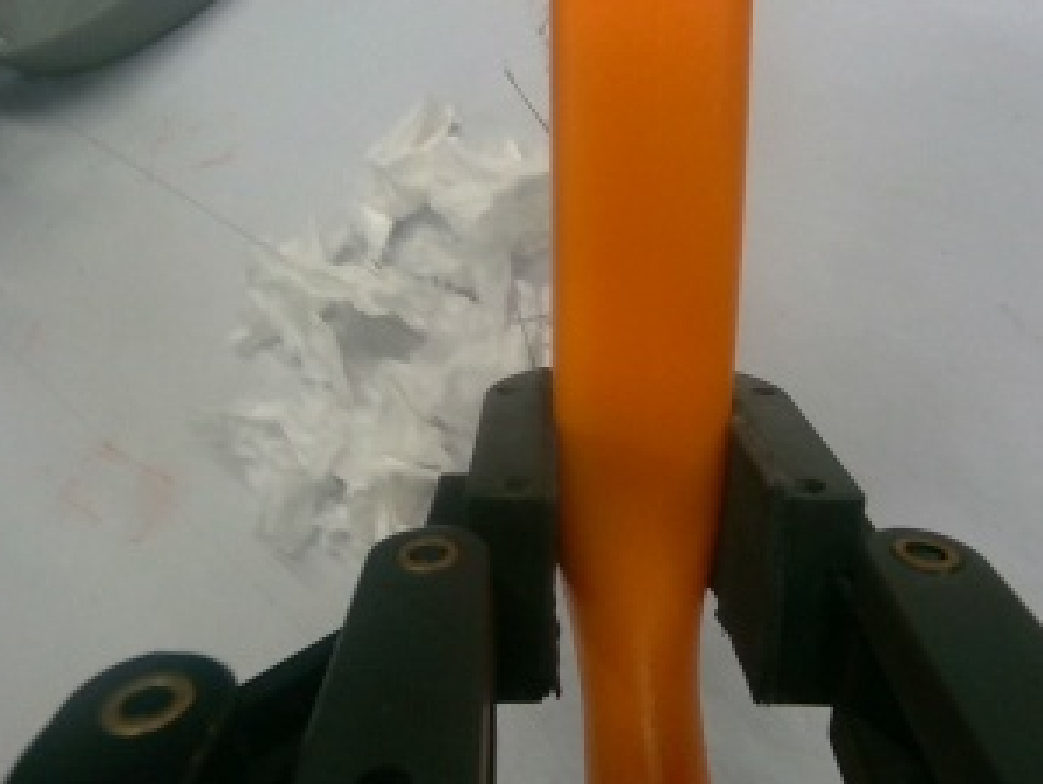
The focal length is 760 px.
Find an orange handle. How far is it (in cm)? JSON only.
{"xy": [649, 26], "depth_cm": 7.8}
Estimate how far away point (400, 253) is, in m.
0.263
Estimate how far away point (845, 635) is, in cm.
7.7
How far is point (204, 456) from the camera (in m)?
0.256
